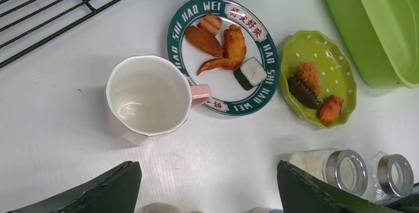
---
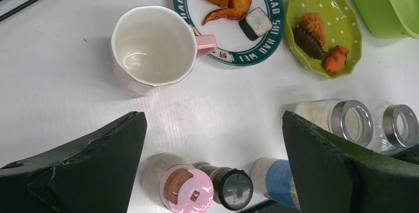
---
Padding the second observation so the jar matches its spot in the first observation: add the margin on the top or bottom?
top
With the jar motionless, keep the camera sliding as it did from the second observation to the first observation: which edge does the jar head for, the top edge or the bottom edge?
the bottom edge
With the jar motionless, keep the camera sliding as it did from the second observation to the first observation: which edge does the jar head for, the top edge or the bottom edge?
the bottom edge
